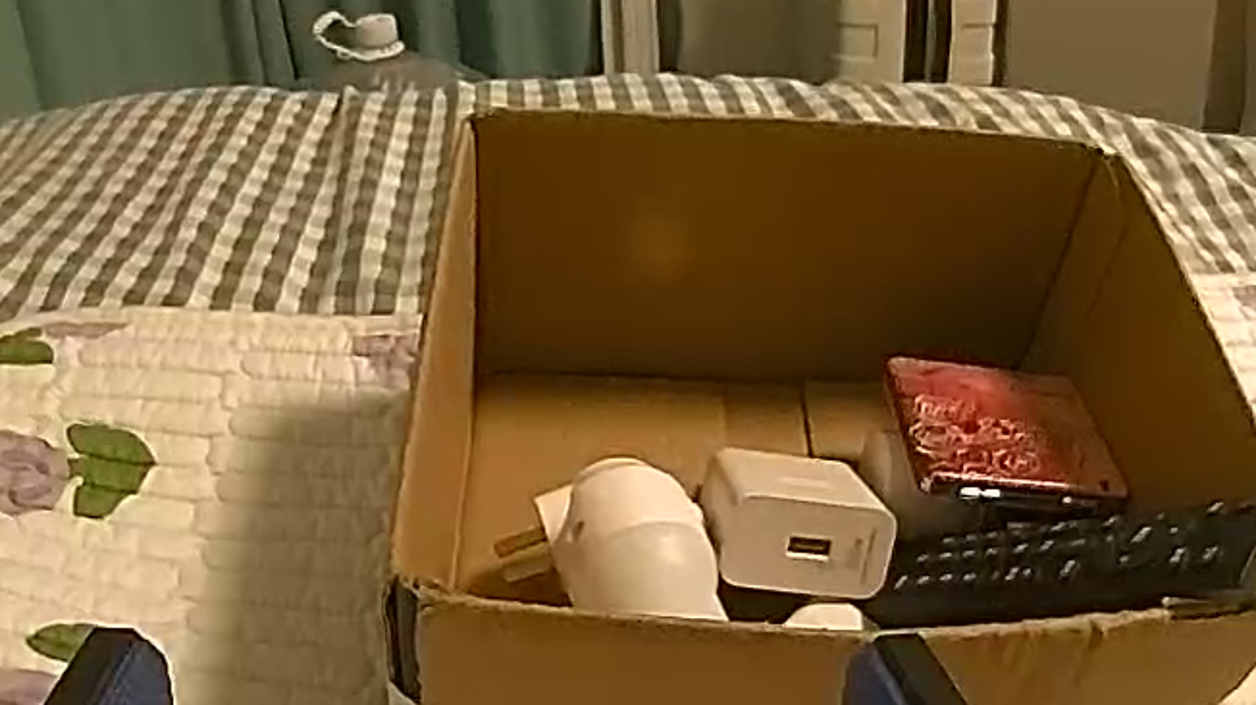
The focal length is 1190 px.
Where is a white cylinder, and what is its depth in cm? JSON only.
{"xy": [642, 538], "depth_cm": 32.1}
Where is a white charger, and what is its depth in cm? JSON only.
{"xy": [796, 519], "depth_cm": 32.3}
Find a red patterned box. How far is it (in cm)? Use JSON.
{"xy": [998, 426], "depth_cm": 34.6}
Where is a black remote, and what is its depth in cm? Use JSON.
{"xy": [1095, 557], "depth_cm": 26.5}
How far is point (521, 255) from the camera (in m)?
0.398
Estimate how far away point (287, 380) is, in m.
0.434
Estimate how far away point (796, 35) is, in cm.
220.1
